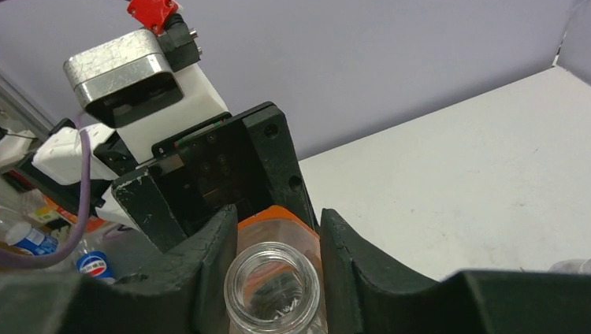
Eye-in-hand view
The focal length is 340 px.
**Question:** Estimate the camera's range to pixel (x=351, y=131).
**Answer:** 80.1 centimetres

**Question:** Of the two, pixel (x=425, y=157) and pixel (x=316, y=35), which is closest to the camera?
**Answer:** pixel (x=316, y=35)

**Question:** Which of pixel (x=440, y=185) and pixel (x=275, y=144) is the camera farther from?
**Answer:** pixel (x=440, y=185)

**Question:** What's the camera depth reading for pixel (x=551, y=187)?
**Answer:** 60.7 centimetres

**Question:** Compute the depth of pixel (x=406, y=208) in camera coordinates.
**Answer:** 65.7 centimetres

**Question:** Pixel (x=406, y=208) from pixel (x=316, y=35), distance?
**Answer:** 36.1 centimetres

